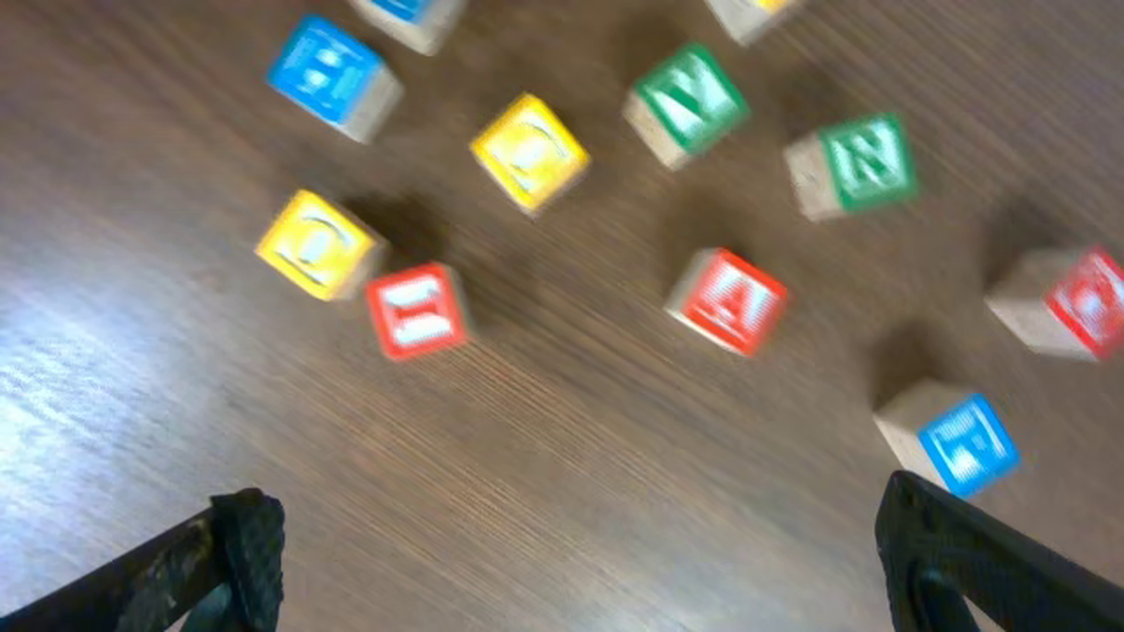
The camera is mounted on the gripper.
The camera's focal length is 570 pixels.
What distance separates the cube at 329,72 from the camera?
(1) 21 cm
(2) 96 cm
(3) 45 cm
(1)
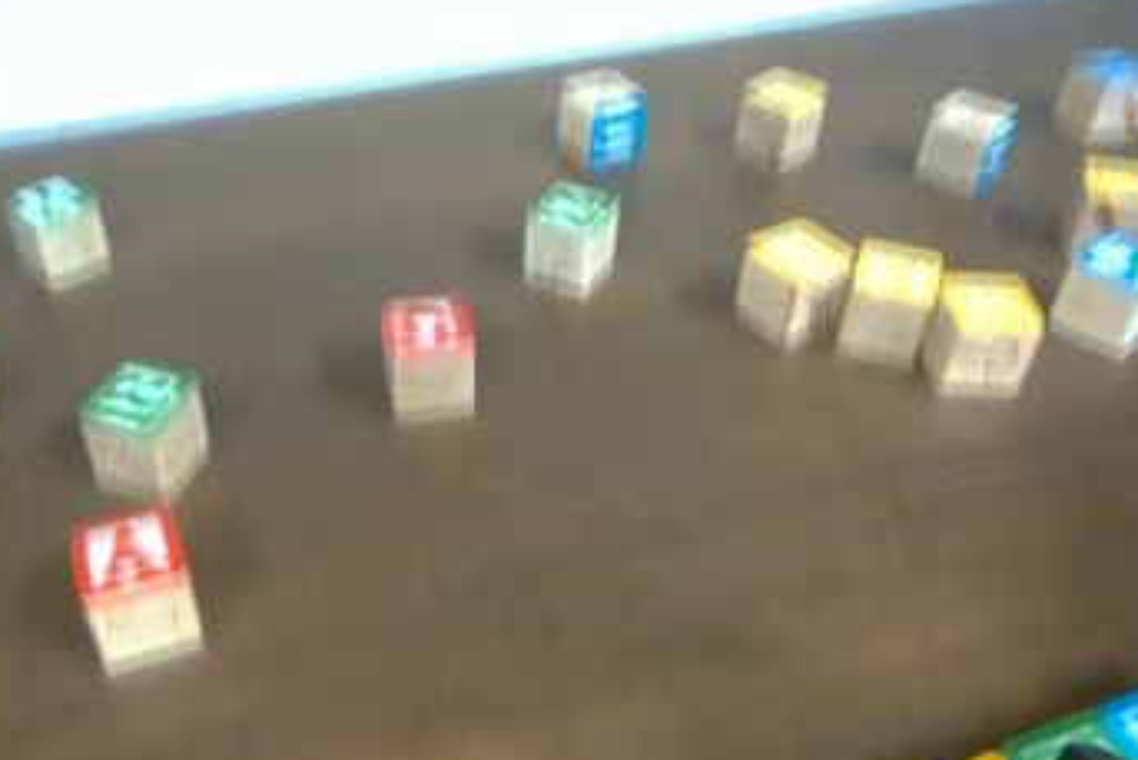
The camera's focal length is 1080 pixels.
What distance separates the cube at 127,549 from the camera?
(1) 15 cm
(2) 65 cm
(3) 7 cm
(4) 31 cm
(4)
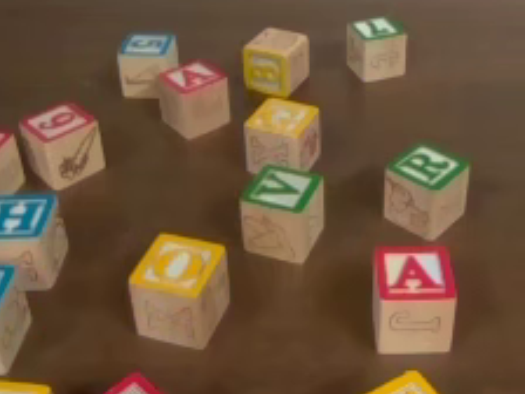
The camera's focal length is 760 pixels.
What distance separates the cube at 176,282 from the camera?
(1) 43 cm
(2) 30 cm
(2)
